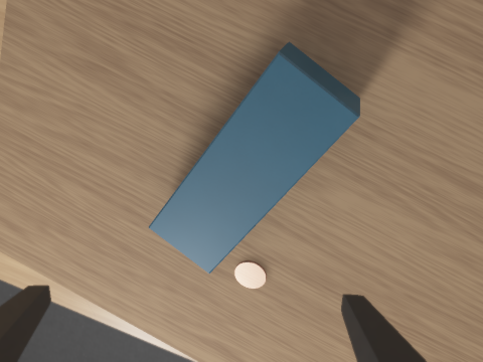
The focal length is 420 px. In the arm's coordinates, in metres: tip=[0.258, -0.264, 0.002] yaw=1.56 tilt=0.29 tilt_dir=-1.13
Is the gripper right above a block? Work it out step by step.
Block: at (257, 157)
Spot straight below the gripper: (248, 192)
Offset right in the picture ≈ 0.003 m
Offset up in the picture ≈ 0.018 m
Picture right, in the arm's axes = (cos(yaw), sin(yaw)) = (cos(1.56), sin(1.56)) = (0.011, 1.000)
Picture up, in the arm's axes = (-sin(yaw), cos(yaw)) = (-1.000, 0.011)
Move = offset right × picture right + offset up × picture up = 0.003 × (0.011, 1.000) + 0.018 × (-1.000, 0.011) = (-0.018, 0.003) m
New position = tip + move = (0.258, -0.264) + (-0.018, 0.003) = (0.240, -0.261) m
Distance to move = √((-0.018)² + 0.003²) = 0.018 m
Lined up (within 0.02 m)? 0.018 < 0.02, so yes
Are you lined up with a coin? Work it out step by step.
Coin: at (251, 275)
Spot straight below the gripper: (248, 192)
Offset right in the picture ≈ -0.002 m
Offset up in the picture ≈ -0.070 m
Picture right, in the arm's axes = (cos(yaw), sin(yaw)) = (cos(1.56), sin(1.56)) = (0.011, 1.000)
Picture up, in the arm's axes = (-sin(yaw), cos(yaw)) = (-1.000, 0.011)
Move = offset right × picture right + offset up × picture up = -0.002 × (0.011, 1.000) + (-0.070) × (-1.000, 0.011) = (0.070, -0.003) m
New position = tip + move = (0.258, -0.264) + (0.070, -0.003) = (0.328, -0.267) m
Distance to move = √(0.070² + (-0.003)²) = 0.070 m
Lined up (within 0.02 m)? 0.070 ≥ 0.02, so no
